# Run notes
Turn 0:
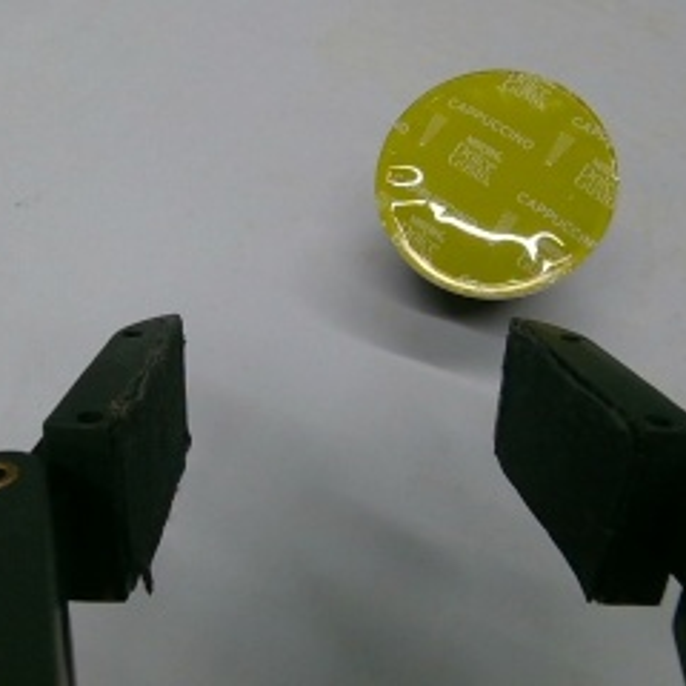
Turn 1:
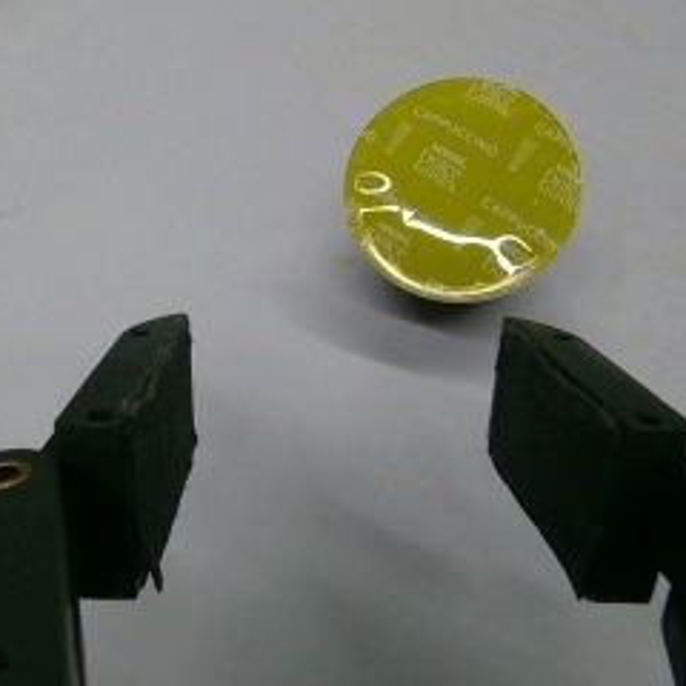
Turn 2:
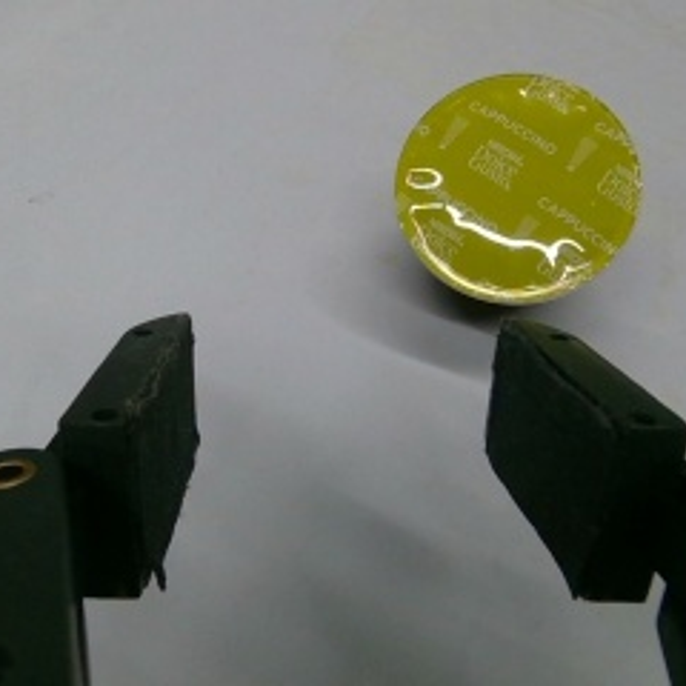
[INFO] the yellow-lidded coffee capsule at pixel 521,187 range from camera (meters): 0.137
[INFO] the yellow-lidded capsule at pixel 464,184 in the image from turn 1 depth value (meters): 0.141
